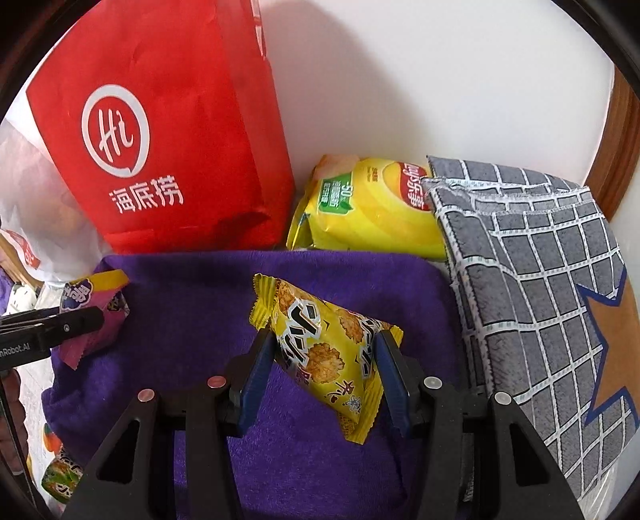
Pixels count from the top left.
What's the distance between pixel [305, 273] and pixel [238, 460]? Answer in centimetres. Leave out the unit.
14.2
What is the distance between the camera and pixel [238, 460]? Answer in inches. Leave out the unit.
4.7
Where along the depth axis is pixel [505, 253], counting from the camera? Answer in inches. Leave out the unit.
6.4
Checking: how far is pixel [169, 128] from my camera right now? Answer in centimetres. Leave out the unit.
11.5
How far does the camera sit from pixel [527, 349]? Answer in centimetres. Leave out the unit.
11.1
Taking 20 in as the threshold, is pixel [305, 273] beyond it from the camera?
Nope.
